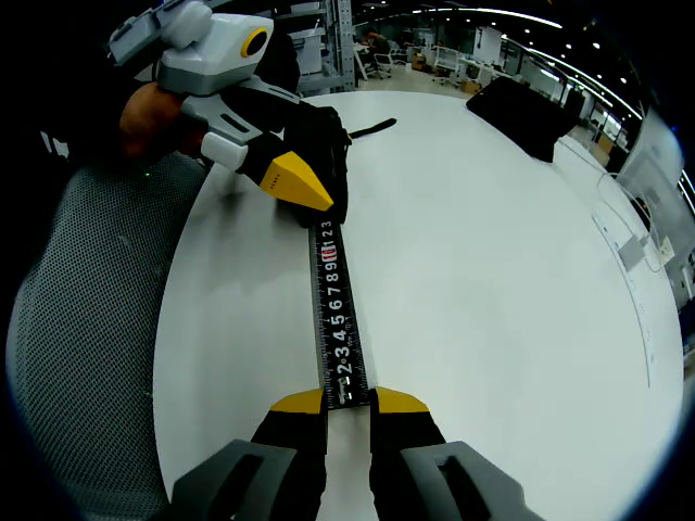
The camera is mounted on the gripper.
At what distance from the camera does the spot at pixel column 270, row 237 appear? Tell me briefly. I'd estimate 184 millimeters.
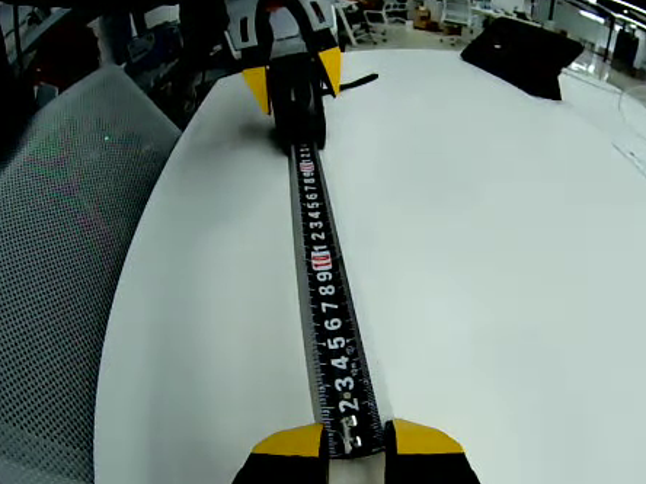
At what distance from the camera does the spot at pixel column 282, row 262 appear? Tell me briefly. I'd estimate 185 millimeters.
